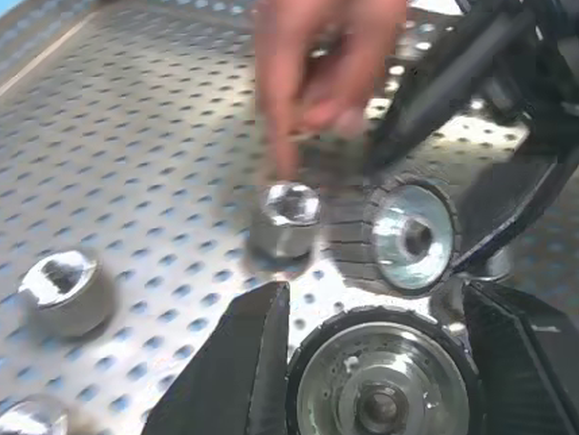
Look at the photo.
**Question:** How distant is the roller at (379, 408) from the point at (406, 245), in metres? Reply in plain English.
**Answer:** Somewhere around 0.061 meters.

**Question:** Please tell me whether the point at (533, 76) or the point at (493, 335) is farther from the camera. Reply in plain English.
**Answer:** The point at (533, 76) lies farther out.

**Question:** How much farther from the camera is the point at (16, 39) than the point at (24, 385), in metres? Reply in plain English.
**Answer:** About 0.151 meters further away.

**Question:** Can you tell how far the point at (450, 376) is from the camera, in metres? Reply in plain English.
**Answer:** It's about 0.091 meters away.

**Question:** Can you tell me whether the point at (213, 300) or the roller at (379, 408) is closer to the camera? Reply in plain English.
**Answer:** The roller at (379, 408) is nearer.

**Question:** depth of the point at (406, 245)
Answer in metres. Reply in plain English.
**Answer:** Its depth is about 0.143 meters.

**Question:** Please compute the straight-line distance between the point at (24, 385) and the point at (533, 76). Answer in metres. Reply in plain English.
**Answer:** They're about 0.232 meters apart.

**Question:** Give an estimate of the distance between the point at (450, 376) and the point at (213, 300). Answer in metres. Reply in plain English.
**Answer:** Around 0.172 meters.

